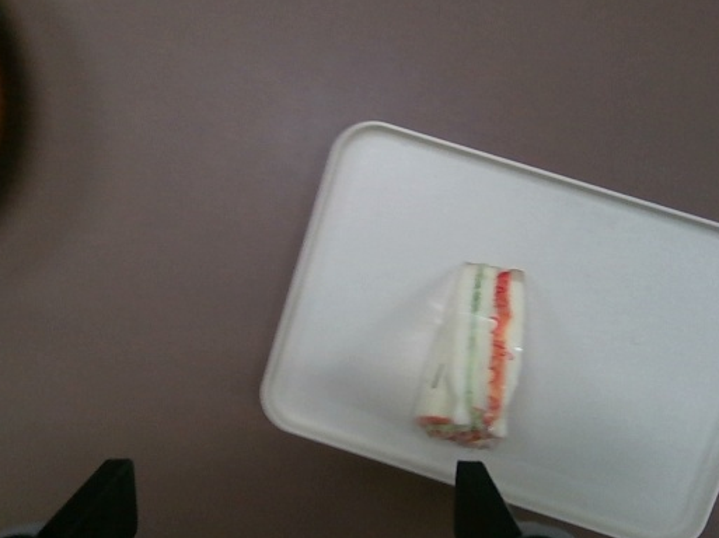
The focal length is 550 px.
How far back from the lens is the tray located at x=645, y=314? -> 439 mm.
How far back from the lens is point x=295, y=73? -> 447 mm.
How far back from the lens is point x=252, y=283? -> 457 mm.
